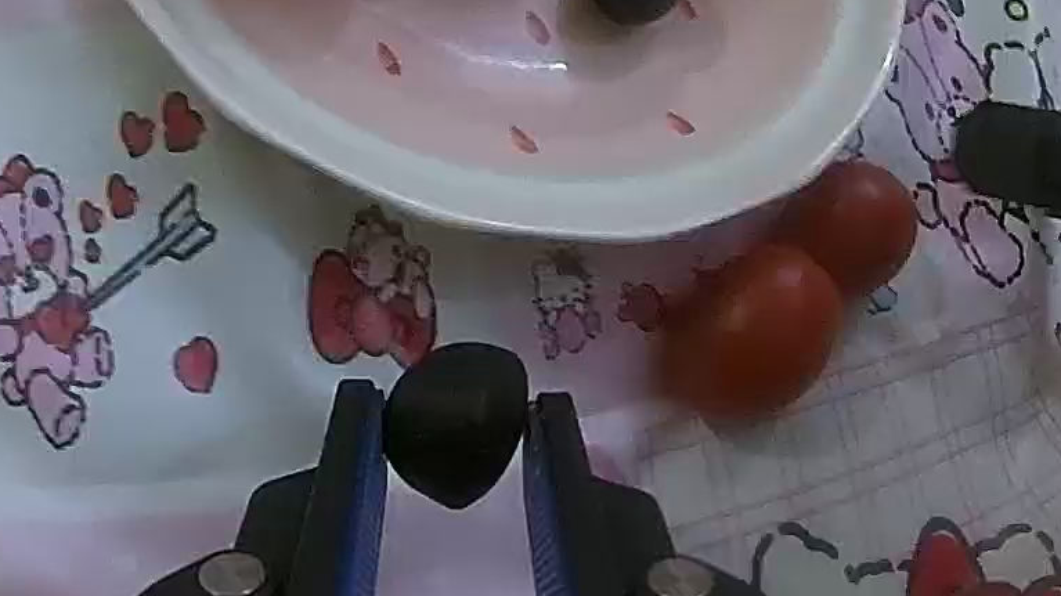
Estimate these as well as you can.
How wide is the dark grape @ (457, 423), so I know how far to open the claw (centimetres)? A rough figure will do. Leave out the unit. 2
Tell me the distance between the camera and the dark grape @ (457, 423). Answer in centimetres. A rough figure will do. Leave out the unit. 11
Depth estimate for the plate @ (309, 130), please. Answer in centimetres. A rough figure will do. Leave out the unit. 15
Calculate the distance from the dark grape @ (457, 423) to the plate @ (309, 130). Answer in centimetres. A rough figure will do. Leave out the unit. 6
